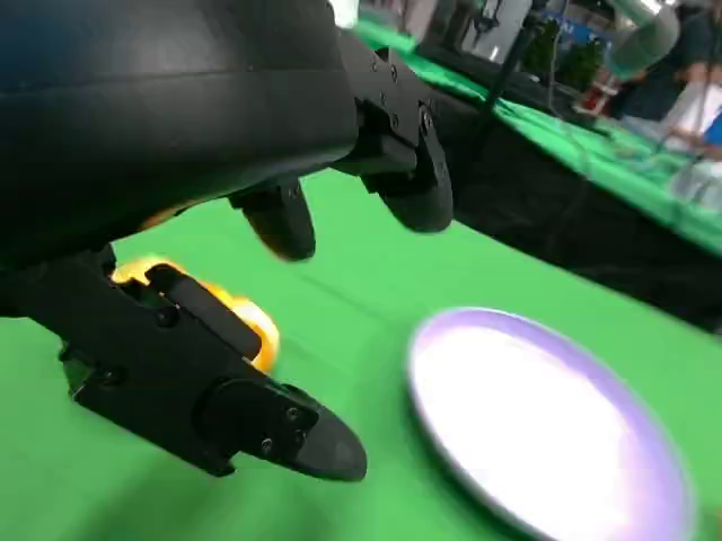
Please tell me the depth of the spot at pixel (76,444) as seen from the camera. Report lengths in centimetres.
19.9 centimetres
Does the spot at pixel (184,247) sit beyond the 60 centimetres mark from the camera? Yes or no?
no
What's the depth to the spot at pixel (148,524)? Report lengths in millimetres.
183 millimetres
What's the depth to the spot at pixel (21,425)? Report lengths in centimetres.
19.8 centimetres
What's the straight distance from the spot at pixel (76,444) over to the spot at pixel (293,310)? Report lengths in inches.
6.3 inches
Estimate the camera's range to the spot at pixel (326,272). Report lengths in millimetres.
386 millimetres
